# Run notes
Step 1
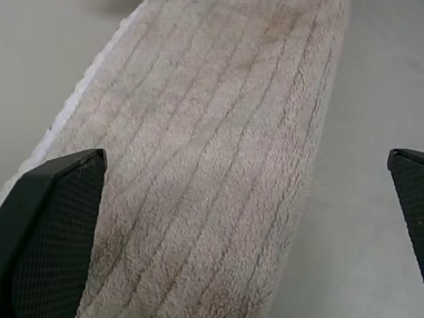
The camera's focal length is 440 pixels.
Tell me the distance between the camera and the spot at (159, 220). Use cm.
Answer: 16.3
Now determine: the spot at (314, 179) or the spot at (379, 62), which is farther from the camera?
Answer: spot at (379, 62)
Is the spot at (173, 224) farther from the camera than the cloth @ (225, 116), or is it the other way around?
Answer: cloth @ (225, 116)
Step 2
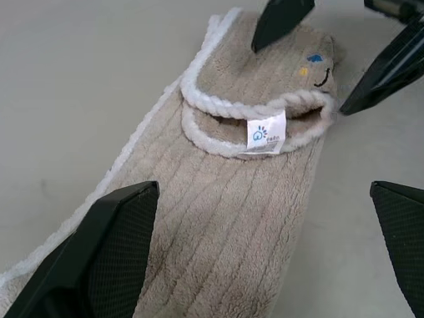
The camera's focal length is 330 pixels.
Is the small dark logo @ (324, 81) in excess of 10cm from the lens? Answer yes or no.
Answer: yes
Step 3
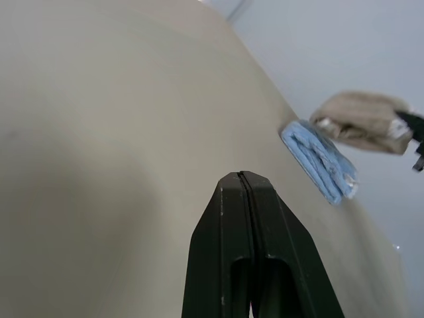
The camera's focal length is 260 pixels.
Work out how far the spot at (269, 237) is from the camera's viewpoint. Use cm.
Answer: 6.2
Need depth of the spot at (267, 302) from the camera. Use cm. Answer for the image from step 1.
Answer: 15.6
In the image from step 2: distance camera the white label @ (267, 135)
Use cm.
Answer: 19.5
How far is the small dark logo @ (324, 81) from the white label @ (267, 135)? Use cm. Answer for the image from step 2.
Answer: 7.3
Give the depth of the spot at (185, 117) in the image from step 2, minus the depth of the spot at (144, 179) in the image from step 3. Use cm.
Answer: 3.3
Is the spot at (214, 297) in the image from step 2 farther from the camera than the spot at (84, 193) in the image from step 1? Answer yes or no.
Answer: yes
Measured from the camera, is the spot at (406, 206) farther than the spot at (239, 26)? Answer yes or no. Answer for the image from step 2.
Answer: no
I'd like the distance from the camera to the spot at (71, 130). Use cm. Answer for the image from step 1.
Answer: 19.4
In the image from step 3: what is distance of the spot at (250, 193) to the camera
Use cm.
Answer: 7.5
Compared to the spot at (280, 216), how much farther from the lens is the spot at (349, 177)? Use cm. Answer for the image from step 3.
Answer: 43.2
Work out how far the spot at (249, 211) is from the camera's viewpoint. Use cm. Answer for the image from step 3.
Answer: 7.0
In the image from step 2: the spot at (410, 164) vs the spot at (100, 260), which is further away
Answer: spot at (410, 164)
